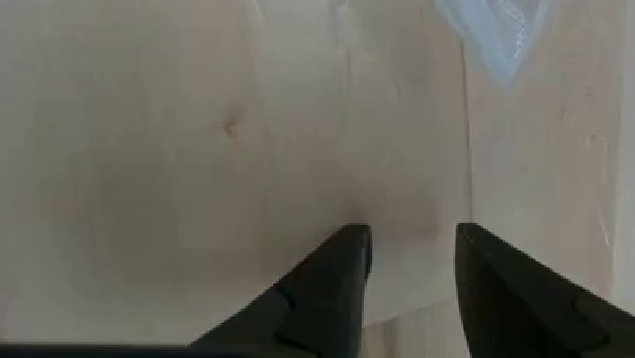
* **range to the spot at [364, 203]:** 0.09 m.
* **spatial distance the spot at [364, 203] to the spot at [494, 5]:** 0.04 m.
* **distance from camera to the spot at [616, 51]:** 0.10 m.
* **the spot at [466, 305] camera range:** 0.10 m.
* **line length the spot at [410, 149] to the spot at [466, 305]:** 0.03 m.
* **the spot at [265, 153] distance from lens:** 0.08 m.
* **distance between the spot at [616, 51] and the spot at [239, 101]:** 0.08 m.
